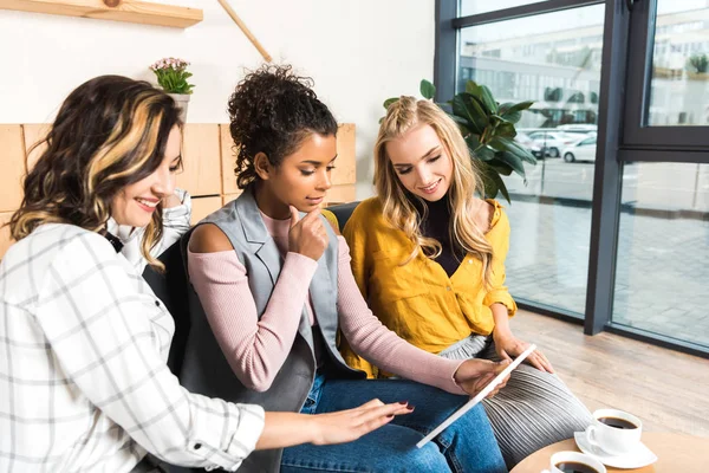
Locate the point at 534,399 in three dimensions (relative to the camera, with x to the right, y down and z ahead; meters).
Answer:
(0.43, 0.38, 1.42)

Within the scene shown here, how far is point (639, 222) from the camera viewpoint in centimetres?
306

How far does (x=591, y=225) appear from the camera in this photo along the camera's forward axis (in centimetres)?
307

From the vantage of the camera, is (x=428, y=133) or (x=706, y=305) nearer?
(x=428, y=133)

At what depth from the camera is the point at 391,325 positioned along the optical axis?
1.64 m

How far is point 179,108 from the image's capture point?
0.94 m

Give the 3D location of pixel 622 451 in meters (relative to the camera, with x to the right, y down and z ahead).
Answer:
(0.46, 0.37, 1.02)

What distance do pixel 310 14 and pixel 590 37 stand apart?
148 centimetres

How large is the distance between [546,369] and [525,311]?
2168 mm

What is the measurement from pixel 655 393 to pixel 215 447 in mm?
2164

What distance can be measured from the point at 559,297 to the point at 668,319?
611 mm

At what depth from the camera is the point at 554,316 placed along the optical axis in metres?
3.41

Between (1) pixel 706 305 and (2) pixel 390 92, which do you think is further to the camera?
(2) pixel 390 92

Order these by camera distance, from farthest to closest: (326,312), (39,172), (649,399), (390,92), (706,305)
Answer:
(390,92) > (706,305) > (649,399) > (326,312) > (39,172)

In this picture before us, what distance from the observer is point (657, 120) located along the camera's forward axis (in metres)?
2.85

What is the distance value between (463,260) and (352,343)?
436mm

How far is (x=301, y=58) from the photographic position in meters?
3.23

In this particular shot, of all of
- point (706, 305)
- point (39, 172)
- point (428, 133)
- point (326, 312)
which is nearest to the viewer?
point (39, 172)

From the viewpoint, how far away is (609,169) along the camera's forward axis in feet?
9.76

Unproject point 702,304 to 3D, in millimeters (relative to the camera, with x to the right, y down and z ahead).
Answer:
(1684, 329, 2898)

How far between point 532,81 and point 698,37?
92 centimetres

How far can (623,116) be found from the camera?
2947 mm
